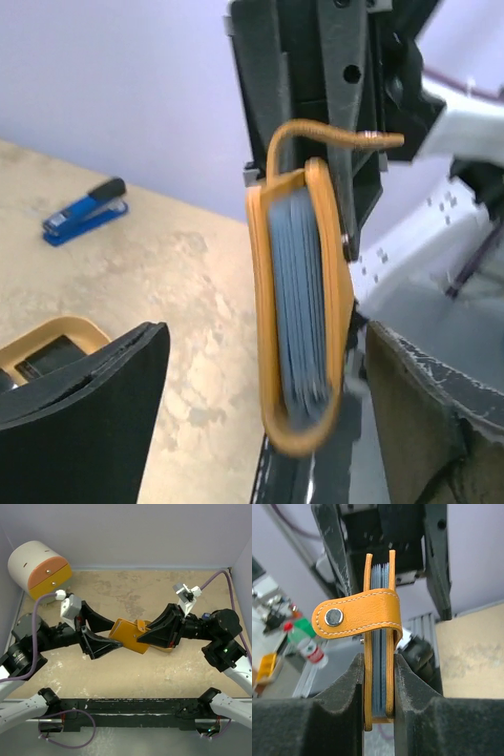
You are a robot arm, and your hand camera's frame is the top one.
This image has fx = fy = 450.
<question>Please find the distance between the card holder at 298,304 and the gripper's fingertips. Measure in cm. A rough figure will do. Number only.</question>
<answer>3</answer>
